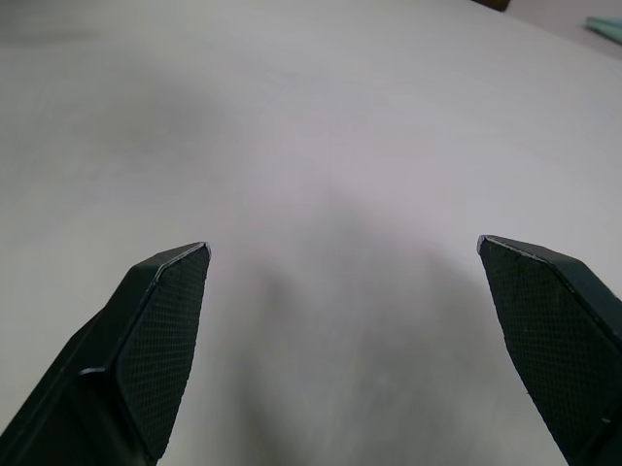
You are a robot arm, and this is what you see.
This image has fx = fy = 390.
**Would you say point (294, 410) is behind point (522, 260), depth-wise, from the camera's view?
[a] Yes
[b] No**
[a]

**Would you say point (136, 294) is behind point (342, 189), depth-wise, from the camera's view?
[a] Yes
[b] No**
[b]

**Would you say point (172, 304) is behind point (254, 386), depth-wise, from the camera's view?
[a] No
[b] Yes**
[a]

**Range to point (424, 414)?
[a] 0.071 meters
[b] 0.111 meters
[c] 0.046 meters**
[b]

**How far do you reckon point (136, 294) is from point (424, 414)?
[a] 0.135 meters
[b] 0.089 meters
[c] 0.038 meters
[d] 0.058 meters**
[b]

